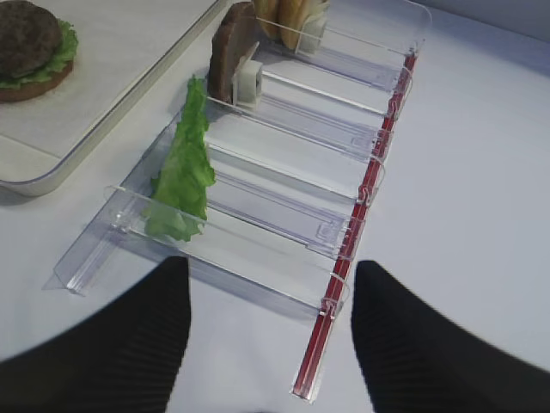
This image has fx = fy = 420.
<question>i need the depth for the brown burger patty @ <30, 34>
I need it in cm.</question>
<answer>Estimated at 37.6 cm.</answer>
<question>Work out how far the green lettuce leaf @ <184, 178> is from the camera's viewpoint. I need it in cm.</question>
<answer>About 27.4 cm from the camera.</answer>
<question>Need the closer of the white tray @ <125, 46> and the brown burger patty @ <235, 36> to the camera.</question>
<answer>I'd say the brown burger patty.</answer>
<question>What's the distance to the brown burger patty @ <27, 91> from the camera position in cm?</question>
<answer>Somewhere near 37.1 cm.</answer>
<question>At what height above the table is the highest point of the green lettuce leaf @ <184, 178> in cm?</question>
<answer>Its top is 9.7 cm up.</answer>
